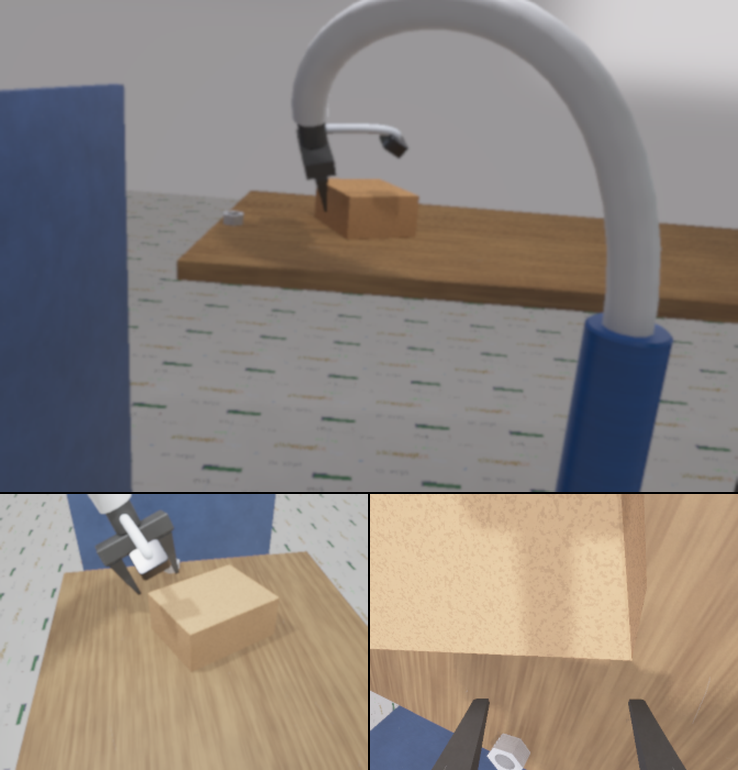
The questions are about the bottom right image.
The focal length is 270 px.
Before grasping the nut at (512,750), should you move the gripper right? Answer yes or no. no
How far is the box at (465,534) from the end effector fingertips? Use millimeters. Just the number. 80
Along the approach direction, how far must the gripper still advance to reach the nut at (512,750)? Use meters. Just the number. 0.032
